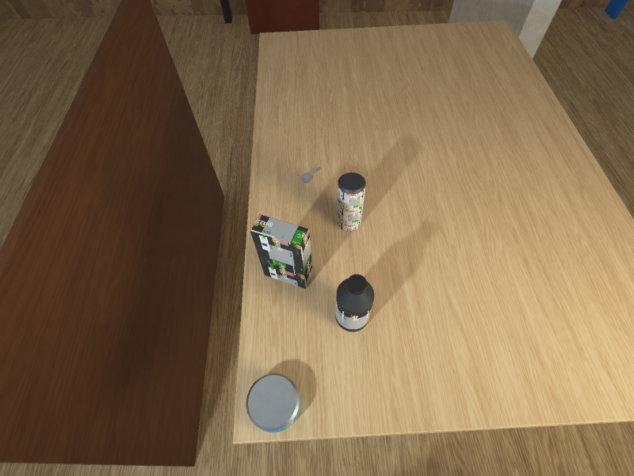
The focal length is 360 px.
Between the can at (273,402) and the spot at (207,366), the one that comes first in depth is the can at (273,402).
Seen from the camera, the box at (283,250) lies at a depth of 24.0 inches.
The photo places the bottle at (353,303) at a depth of 22.7 inches.
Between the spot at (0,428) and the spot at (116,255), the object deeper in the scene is the spot at (116,255).
